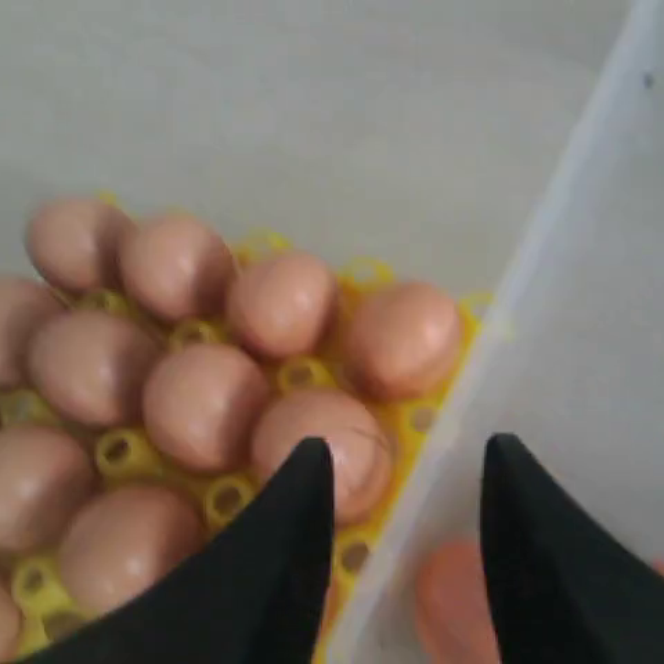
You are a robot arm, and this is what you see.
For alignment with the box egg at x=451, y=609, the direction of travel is right.
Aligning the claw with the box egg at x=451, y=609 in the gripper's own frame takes 1 centimetre to the right and 8 centimetres down.
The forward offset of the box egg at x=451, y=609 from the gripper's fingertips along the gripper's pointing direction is 6 centimetres.
